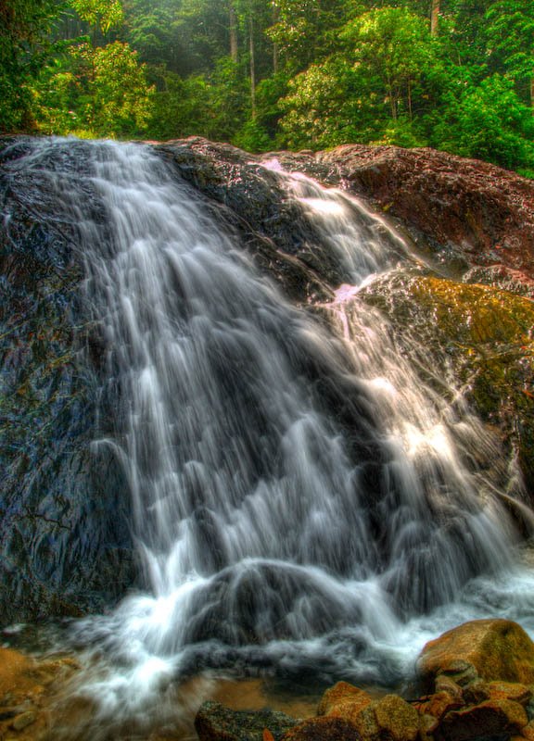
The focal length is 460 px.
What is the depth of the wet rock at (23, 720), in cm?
222.1
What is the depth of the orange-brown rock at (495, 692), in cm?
205.7
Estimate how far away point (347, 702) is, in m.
2.25
